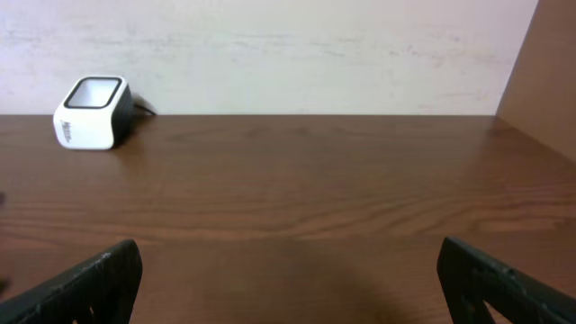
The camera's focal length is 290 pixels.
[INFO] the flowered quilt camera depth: not visible
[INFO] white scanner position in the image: [90, 112]
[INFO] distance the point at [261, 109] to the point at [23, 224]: 39.6 cm
